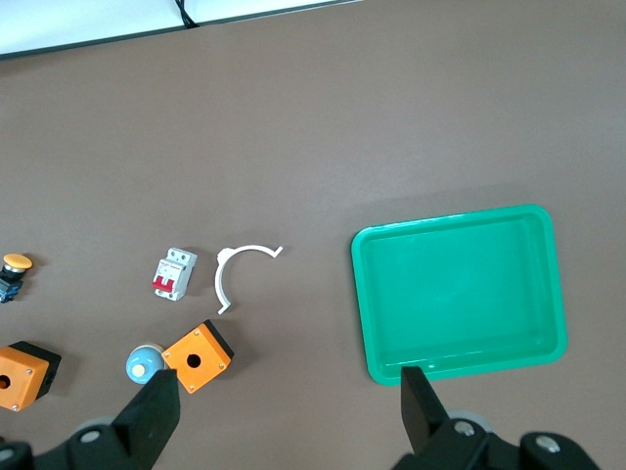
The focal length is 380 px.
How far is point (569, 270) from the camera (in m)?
0.642
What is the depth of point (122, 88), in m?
0.637
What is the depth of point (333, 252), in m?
0.642
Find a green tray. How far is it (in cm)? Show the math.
Location: (460, 296)
Opposite edges: (360, 309), (558, 281)
Size in the image = sqrt((558 - 360)**2 + (309 - 281)**2) = 200 px
Actual size ~ 33.1 cm
Depth = focal length * actual size / size in the image = 380 * 33.1 / 200 = 62.9 cm
